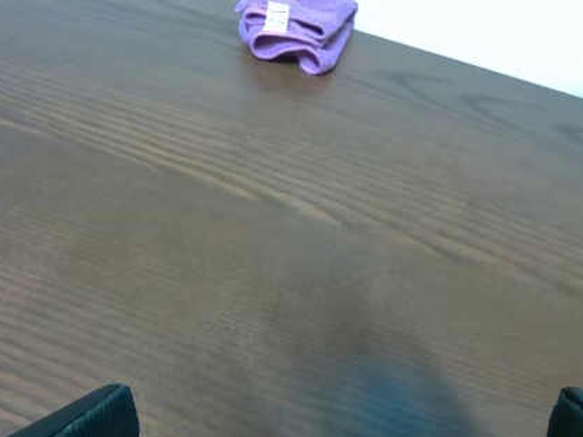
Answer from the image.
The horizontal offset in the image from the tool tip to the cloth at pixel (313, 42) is 1in left.
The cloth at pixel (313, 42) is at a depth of 17in.
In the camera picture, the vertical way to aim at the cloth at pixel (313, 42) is up.
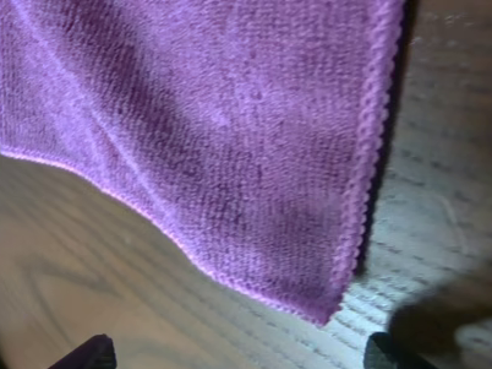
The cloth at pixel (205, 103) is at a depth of 4in.
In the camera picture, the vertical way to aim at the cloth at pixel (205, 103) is up.
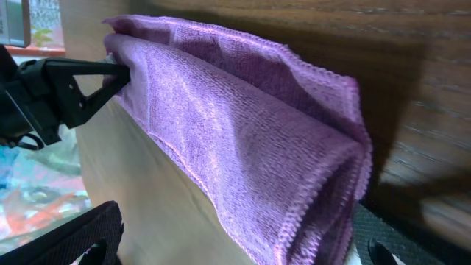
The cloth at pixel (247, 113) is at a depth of 4in.
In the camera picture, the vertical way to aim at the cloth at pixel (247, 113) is up.
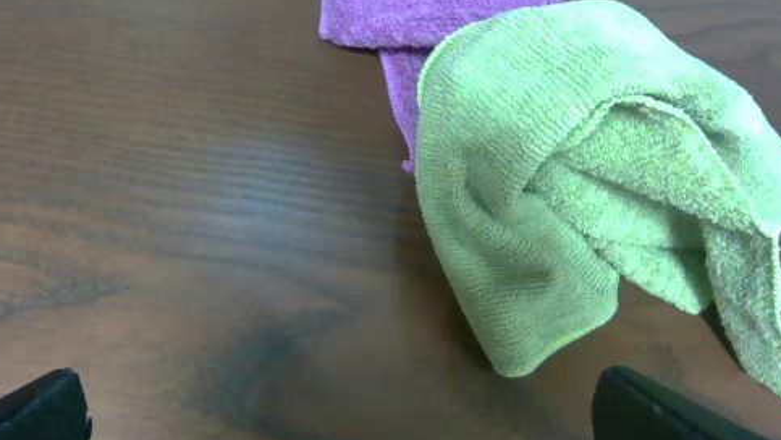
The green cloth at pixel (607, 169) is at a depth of 6in.
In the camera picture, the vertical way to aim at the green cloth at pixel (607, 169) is up.
